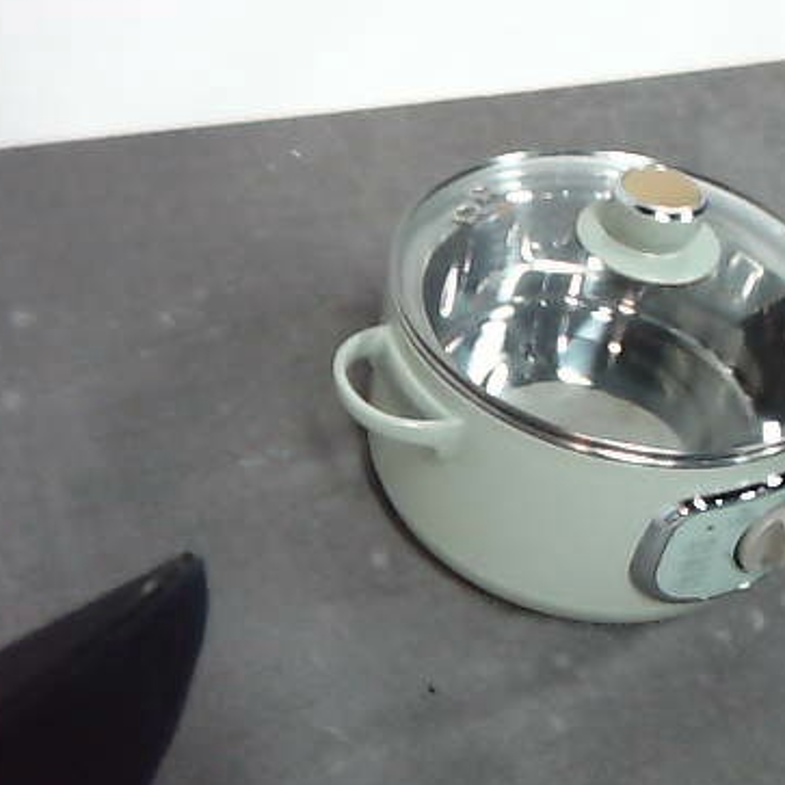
Q1. whats the distance to the pot located at (565, 491) from the gripper fingers
Use cm.
A1. 28.5 cm.

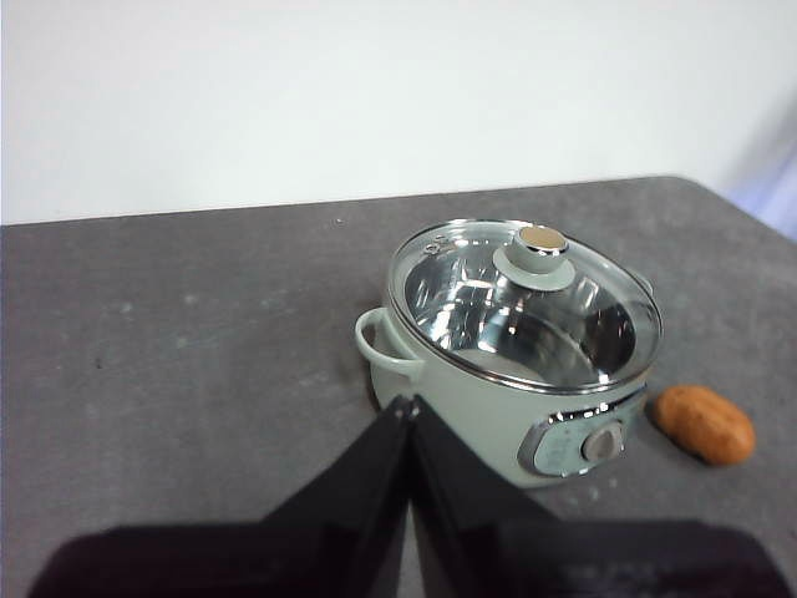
Q2. whats the distance to the pot located at (498, 399) from the gripper fingers
Use cm.
A2. 28.9 cm.

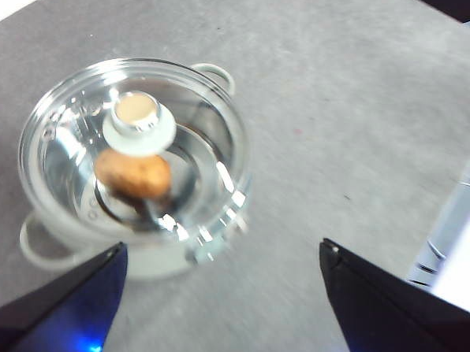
Q3. whats the distance to the pot located at (135, 168) from the gripper fingers
Use cm.
A3. 29.3 cm.

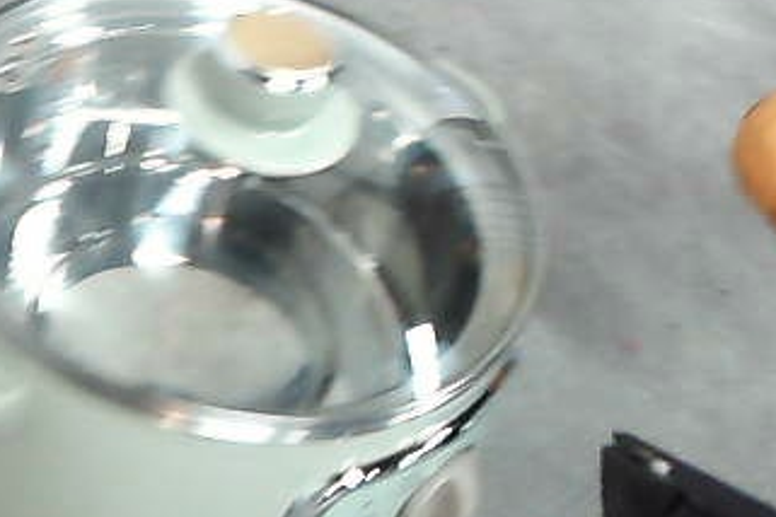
Q4. whats the distance to the pot located at (172, 399) from the gripper fingers
Use cm.
A4. 20.4 cm.

